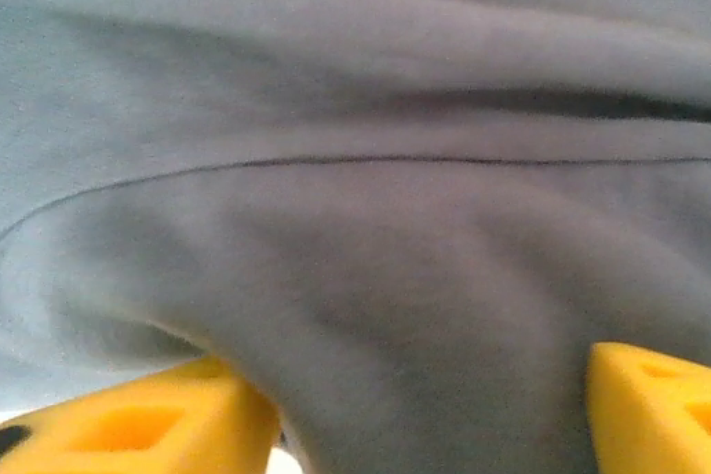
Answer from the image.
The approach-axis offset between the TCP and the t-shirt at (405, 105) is 3 centimeters.
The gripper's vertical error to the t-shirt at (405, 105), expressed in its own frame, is 4 centimeters up.
